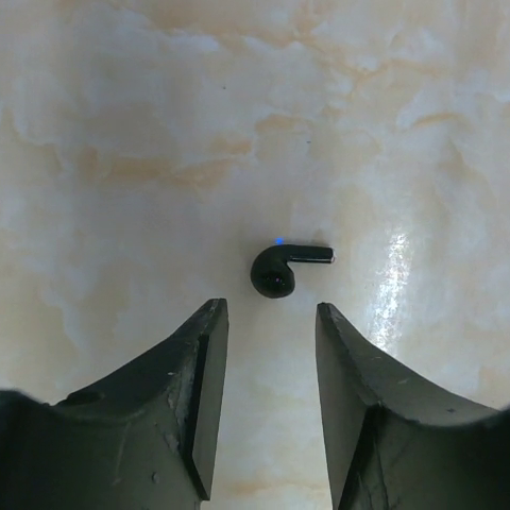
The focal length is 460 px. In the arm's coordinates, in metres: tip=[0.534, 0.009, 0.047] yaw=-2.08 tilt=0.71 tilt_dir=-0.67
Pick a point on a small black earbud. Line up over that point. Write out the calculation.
Small black earbud: at (271, 273)
Spot straight below the gripper: (260, 298)
Gap right in the picture: about 0.004 m
Gap up in the picture: about 0.010 m
Picture right, in the arm's axes = (cos(yaw), sin(yaw)) = (cos(-2.08), sin(-2.08)) = (-0.487, -0.873)
Picture up, in the arm's axes = (-sin(yaw), cos(yaw)) = (0.873, -0.487)
Move = gap right * picture right + gap up * picture up = 0.004 * (-0.487, -0.873) + 0.010 * (0.873, -0.487) = (0.007, -0.008) m
Goal = tip + move = (0.534, 0.009) + (0.007, -0.008) = (0.541, 0.001) m
Length of the move = sqrt(0.007^2 + (-0.008)^2) = 0.011 m
Lined up before the move (within 0.02 m)? 0.011 < 0.02, so yes
